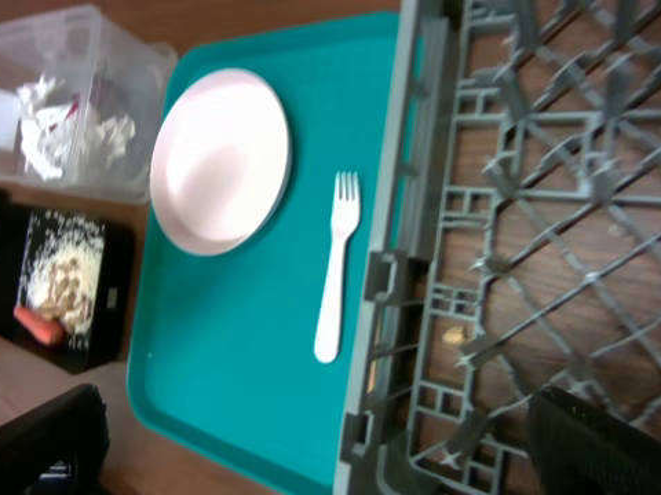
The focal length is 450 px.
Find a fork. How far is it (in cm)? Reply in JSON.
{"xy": [346, 190], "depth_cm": 37.9}
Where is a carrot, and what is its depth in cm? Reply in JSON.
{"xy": [43, 329], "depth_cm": 58.1}
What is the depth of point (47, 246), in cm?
62.5
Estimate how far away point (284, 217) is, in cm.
41.7
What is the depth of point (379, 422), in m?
0.281
